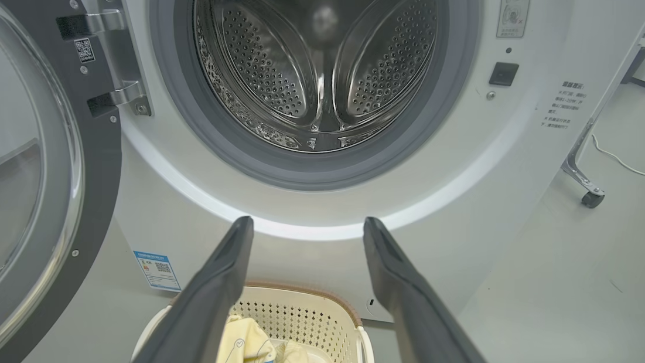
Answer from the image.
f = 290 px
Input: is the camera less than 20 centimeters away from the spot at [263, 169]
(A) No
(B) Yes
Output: A
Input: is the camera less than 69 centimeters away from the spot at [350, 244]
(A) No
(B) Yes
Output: B
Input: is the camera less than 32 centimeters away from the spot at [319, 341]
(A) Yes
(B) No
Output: B
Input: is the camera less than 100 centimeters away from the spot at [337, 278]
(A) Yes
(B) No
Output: A
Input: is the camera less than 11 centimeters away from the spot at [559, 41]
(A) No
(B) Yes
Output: A
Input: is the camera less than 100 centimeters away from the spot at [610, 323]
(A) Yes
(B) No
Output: A
